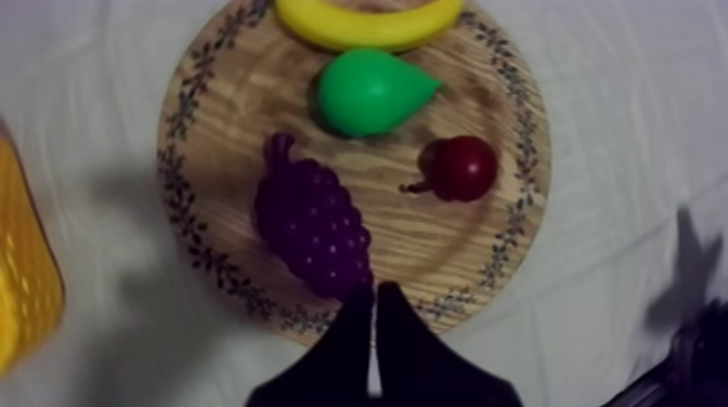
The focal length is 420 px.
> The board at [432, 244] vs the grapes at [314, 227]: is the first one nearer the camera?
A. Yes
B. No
B. No
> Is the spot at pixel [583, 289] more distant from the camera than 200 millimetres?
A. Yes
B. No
A. Yes
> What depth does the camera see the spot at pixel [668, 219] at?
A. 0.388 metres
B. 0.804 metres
A. 0.388 metres
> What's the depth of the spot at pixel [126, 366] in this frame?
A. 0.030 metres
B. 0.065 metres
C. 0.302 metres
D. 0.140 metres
C. 0.302 metres
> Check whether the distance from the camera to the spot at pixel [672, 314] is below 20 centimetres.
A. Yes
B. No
B. No
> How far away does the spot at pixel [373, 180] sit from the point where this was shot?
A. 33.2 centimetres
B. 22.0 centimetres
A. 33.2 centimetres
